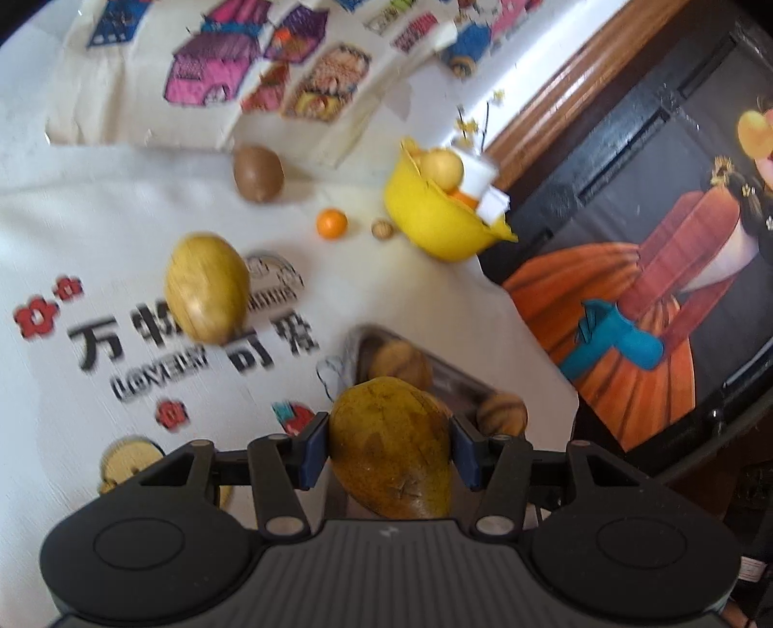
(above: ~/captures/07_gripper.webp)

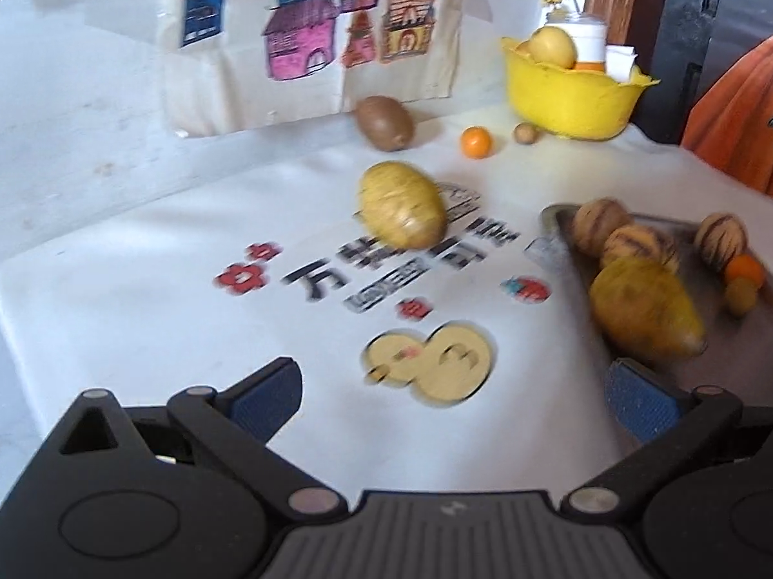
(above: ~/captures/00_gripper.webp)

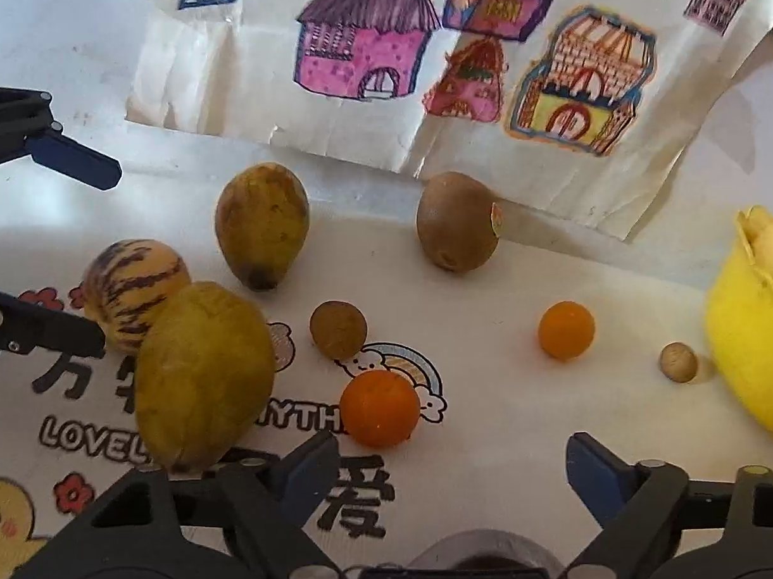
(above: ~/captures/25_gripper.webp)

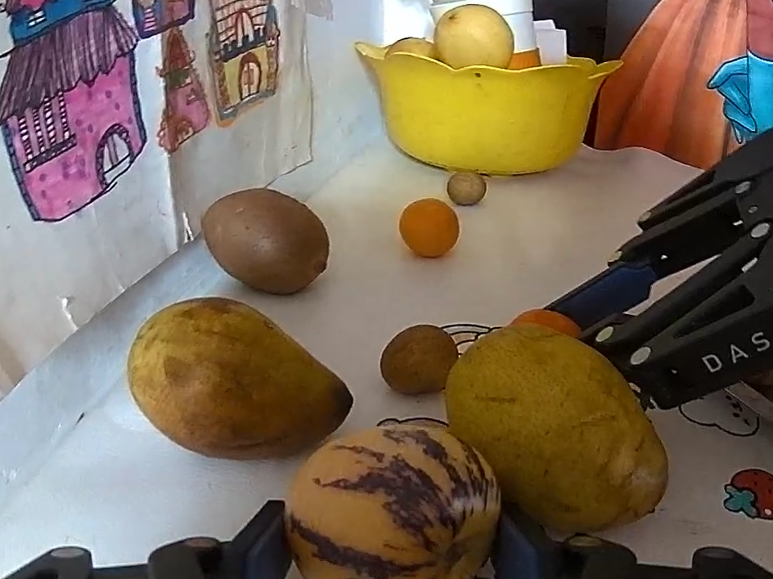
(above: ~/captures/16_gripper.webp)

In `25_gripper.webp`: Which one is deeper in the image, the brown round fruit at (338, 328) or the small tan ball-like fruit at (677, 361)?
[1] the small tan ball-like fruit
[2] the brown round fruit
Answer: [1] the small tan ball-like fruit
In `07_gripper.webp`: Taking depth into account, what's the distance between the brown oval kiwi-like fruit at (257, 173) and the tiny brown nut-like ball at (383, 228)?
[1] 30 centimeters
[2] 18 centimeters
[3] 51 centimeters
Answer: [2] 18 centimeters
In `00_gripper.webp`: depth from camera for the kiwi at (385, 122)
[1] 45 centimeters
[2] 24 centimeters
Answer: [1] 45 centimeters
